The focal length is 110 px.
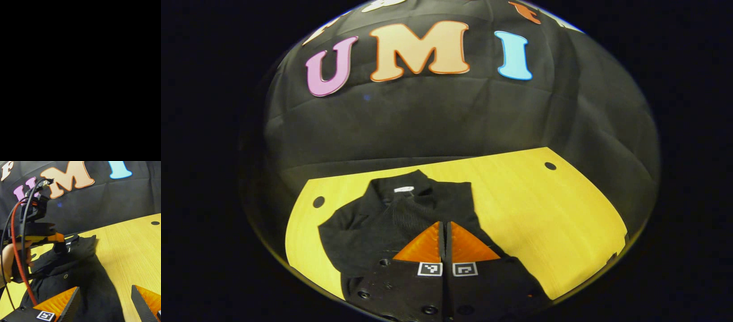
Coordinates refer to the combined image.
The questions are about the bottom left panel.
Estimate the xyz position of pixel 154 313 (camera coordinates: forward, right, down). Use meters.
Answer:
(0.056, 0.061, 0.071)

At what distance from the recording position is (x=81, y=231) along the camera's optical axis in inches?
35.05

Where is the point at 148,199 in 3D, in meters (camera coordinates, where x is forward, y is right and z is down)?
(0.613, 0.461, -0.368)

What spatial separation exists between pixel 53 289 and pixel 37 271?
0.138 m

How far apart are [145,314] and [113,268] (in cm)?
28.0

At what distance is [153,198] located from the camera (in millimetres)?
596

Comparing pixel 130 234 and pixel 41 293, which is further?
pixel 130 234

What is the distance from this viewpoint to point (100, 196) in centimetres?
70.7

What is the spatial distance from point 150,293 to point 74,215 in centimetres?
80.9

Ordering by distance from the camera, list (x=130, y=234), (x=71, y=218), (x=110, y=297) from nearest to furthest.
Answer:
(x=110, y=297) < (x=130, y=234) < (x=71, y=218)

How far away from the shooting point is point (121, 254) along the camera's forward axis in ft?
1.292

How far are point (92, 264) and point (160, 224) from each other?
0.468 metres

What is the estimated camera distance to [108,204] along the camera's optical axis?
0.721 meters

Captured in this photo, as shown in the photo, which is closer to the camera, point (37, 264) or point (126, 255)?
point (126, 255)

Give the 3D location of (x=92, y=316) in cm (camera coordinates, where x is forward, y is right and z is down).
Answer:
(21.1, 1.9, 21.7)

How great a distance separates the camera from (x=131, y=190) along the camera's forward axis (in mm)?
619

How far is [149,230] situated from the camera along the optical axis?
0.470m

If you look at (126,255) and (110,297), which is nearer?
(110,297)

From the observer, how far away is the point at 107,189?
26.23 inches

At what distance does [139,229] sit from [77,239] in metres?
0.343

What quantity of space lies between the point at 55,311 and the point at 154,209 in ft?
2.856

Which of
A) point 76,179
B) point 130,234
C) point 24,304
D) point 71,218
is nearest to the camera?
point 24,304

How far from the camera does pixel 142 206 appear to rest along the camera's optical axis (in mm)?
652
